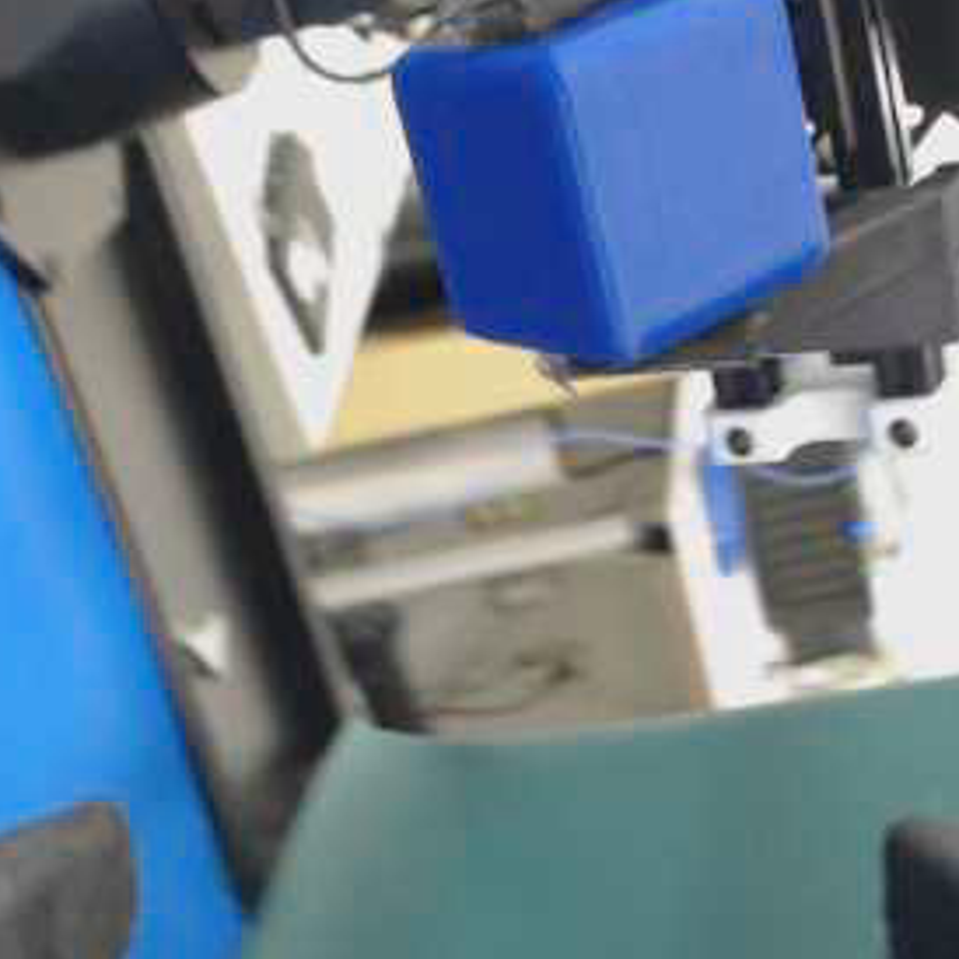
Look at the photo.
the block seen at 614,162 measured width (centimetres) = 5.1
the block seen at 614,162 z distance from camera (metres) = 0.282
